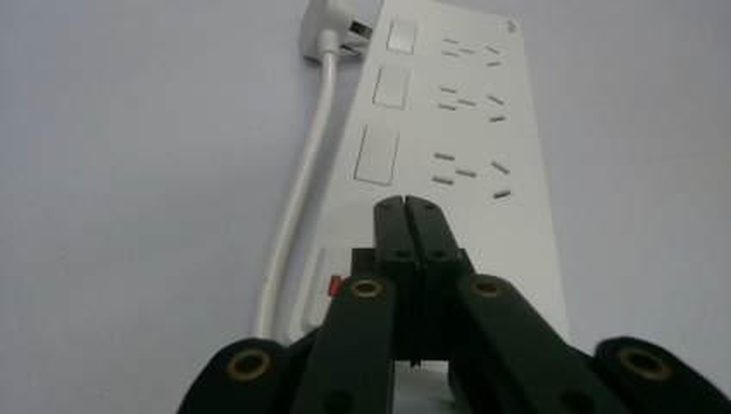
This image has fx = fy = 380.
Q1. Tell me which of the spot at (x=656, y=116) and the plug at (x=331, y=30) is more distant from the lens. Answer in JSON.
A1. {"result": "spot at (x=656, y=116)"}

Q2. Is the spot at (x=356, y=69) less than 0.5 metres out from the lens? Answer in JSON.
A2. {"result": true}

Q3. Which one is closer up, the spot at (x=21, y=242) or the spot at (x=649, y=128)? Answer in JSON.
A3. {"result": "spot at (x=21, y=242)"}

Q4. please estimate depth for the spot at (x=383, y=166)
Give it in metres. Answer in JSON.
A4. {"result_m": 0.144}

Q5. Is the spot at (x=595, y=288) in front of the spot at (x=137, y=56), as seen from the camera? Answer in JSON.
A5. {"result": true}

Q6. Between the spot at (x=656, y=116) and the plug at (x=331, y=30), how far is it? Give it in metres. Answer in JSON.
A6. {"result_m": 0.204}

